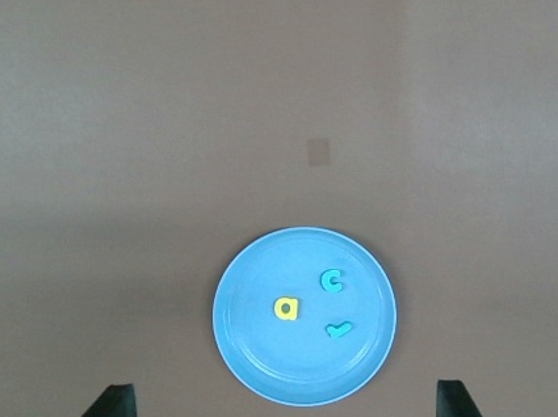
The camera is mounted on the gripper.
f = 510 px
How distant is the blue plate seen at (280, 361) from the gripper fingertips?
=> roughly 0.422 m
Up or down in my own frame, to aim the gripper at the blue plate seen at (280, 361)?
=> down
